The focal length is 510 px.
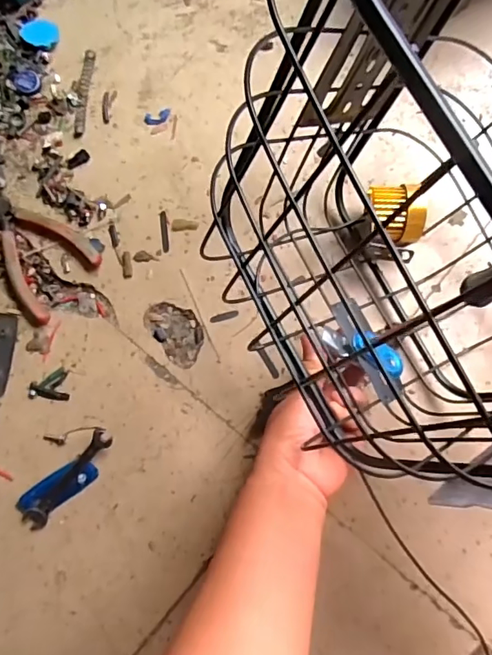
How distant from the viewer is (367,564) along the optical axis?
47.2 cm

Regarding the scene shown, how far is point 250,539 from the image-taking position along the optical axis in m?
0.34

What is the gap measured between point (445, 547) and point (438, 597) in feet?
0.14

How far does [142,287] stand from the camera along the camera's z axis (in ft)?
1.74

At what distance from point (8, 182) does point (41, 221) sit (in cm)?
6.7

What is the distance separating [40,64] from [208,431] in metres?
0.45

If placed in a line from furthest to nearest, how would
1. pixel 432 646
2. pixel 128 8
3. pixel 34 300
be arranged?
pixel 128 8 → pixel 34 300 → pixel 432 646

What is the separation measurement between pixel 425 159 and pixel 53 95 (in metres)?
0.41

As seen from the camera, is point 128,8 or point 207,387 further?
point 128,8

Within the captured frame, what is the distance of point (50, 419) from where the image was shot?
520 millimetres

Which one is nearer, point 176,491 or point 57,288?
point 176,491

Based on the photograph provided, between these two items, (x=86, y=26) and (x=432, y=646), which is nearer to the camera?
(x=432, y=646)

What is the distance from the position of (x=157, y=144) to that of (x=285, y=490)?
0.38 metres

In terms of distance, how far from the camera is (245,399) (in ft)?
1.64

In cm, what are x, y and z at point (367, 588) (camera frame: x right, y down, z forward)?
(11.1, 23.9, 46.9)

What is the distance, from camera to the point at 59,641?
0.49 meters

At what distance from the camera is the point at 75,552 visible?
49.6 centimetres

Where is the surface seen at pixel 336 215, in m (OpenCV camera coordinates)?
(0.088, -0.110, 0.499)

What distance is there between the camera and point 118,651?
0.48 meters

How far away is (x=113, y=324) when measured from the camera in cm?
52.7

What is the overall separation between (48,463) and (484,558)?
0.42 meters

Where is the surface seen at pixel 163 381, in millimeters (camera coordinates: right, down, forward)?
(-83, 55, 513)

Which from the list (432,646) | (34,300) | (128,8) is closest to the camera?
(432,646)
